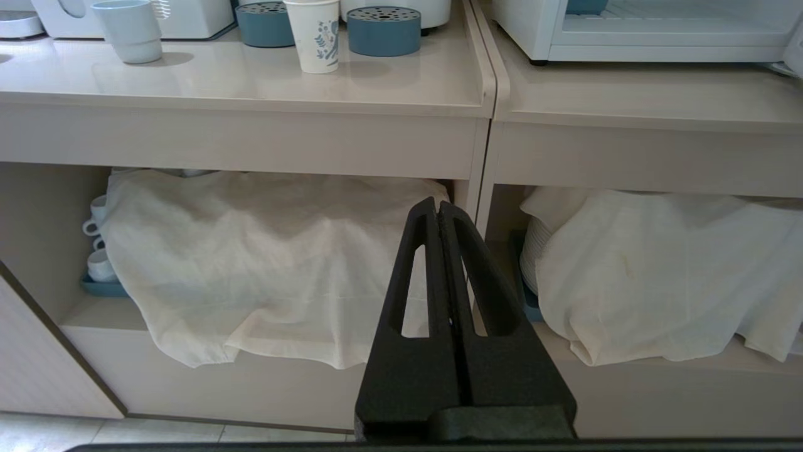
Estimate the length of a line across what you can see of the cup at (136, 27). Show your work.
Real span ≈ 7.3 cm
Opposite edges: (104, 38), (157, 21)
Apparent span = √((157 − 104)² + (38 − 21)²) = 56 px
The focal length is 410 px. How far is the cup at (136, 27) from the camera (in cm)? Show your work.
Distance from the camera = focal length × real span ÷ apparent span = 410 × 7.3 ÷ 56 = 53.4 cm
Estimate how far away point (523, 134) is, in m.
0.50
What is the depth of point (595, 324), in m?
0.78
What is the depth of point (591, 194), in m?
0.67
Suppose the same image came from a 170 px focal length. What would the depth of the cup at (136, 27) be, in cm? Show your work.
Distance from the camera = focal length × real span ÷ apparent span = 170 × 7.3 ÷ 56 = 22.2 cm
